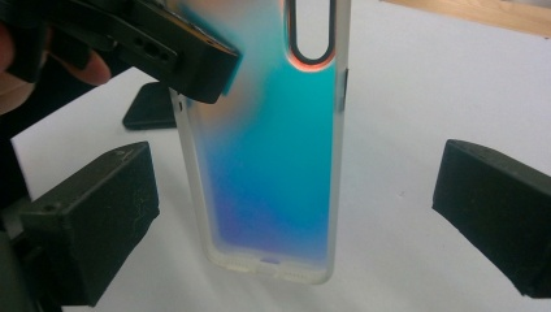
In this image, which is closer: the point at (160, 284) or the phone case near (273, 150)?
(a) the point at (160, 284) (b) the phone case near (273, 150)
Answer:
b
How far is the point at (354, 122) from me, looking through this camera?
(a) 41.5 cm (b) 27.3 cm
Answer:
b
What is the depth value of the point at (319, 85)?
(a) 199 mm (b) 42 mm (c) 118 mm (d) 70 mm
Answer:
c
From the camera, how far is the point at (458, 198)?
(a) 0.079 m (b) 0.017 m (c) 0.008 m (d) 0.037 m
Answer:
a
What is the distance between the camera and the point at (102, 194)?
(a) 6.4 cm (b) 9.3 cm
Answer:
a
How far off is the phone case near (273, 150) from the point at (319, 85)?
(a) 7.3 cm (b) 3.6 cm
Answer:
b
